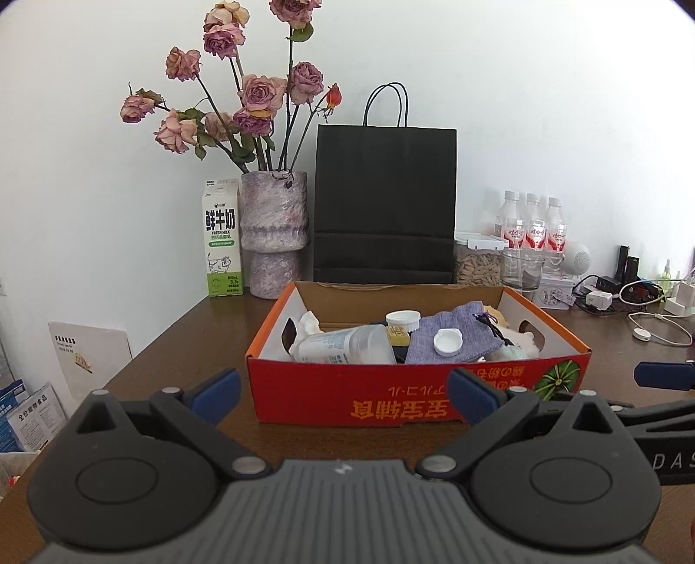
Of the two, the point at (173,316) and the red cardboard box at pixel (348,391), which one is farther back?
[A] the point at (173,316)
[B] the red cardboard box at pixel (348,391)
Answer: A
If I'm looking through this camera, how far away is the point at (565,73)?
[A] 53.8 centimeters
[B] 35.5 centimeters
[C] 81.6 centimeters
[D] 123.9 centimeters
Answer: A
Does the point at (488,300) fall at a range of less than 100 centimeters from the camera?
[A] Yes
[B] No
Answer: A
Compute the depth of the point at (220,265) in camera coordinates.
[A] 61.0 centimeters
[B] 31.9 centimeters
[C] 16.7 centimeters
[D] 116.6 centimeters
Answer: A
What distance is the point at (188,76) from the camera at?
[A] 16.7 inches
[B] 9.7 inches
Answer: A
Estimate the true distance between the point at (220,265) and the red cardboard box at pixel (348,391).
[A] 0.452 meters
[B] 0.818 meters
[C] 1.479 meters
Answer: A
